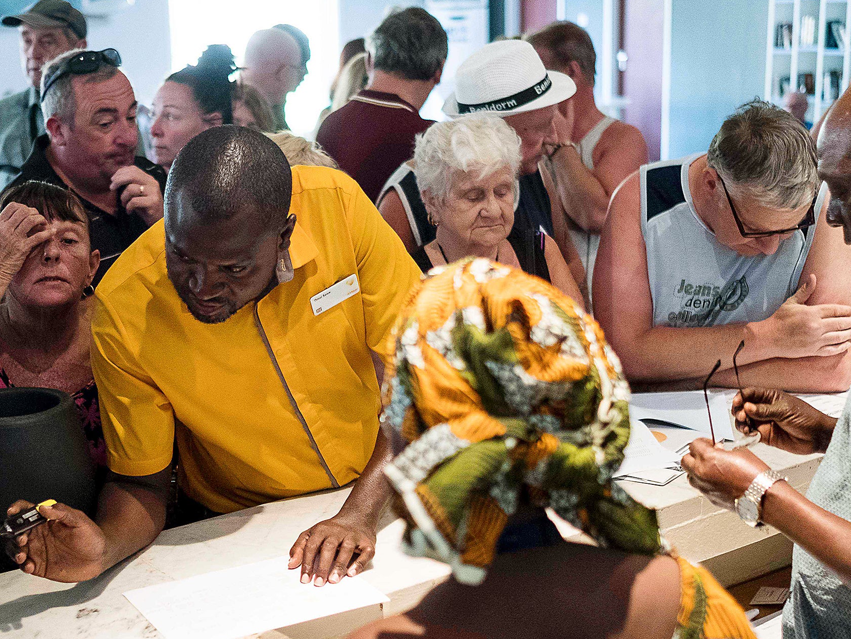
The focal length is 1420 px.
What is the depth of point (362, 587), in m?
1.722
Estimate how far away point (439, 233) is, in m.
2.276
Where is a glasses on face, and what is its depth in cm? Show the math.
Pixel: (769, 232)
Opposite edges: (733, 213), (813, 223)
Apparent span = √((813 − 733)² + (223 − 213)²) = 81 px
Actual span ≈ 12.8 cm
Depth = focal length × actual span ÷ apparent span = 1420 × 12.8 ÷ 81 = 224.4 cm
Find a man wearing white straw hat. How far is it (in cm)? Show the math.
Pixel: (532, 122)
Opposite edges: (414, 250), (536, 52)
Apparent span = √((536 − 414)² + (250 − 52)²) = 233 px
Actual span ≈ 41.9 cm
Depth = focal length × actual span ÷ apparent span = 1420 × 41.9 ÷ 233 = 255.4 cm
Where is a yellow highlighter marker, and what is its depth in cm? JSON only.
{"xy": [23, 520], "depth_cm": 164.4}
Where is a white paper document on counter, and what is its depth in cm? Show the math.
Pixel: (245, 603)
Opposite edges: (141, 611), (381, 593)
Apparent span = √((381 − 141)² + (611 − 593)²) = 241 px
Actual span ≈ 28.7 cm
Depth = focal length × actual span ÷ apparent span = 1420 × 28.7 ÷ 241 = 169.1 cm
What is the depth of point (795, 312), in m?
2.246
